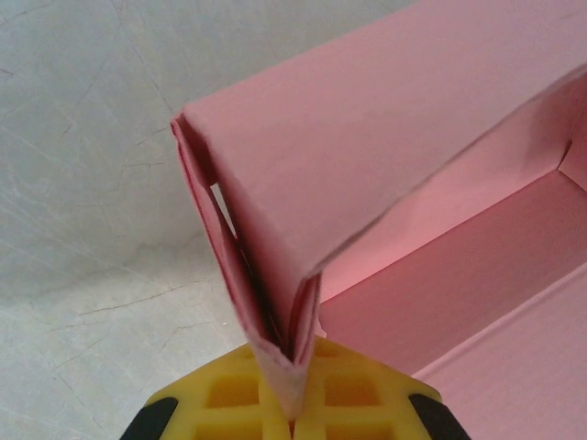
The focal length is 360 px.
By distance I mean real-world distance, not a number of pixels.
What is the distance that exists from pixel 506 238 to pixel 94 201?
0.155m

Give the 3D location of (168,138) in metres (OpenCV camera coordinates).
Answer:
(-0.042, -0.029, 0.125)

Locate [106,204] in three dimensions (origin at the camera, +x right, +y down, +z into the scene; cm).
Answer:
(-6.2, -0.6, 12.2)

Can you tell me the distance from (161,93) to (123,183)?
0.034 m

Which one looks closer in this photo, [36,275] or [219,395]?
[219,395]

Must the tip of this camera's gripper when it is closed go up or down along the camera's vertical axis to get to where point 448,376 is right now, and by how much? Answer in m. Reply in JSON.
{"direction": "down", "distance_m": 0.021}

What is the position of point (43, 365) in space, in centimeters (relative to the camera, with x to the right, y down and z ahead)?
(-8.3, 4.9, 12.1)

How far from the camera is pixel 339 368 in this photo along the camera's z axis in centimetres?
7.3

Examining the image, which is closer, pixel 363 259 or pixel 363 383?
pixel 363 383

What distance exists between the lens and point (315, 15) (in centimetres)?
13.4

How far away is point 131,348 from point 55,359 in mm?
25

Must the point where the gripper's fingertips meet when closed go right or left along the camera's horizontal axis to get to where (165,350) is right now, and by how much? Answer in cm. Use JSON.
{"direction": "left", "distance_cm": 4.5}

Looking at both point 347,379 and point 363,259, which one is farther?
point 363,259

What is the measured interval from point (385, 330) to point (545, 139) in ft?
0.320

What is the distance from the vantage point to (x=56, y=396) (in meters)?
0.123

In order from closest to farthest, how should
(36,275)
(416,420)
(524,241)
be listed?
(416,420) < (36,275) < (524,241)

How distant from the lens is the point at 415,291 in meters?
0.137

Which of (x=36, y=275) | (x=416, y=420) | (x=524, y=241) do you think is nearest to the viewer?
(x=416, y=420)

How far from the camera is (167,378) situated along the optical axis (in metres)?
0.131

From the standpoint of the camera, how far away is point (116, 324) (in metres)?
0.126

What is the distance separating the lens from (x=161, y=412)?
58 millimetres

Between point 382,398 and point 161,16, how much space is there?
0.131 meters

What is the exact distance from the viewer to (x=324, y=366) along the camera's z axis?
73 millimetres

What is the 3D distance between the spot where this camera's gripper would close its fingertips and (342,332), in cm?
4.5

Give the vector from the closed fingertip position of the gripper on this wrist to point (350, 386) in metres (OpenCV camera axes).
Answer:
(0.012, -0.003, -0.022)

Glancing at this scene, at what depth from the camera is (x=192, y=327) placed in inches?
5.19

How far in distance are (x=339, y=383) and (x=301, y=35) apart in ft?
0.390
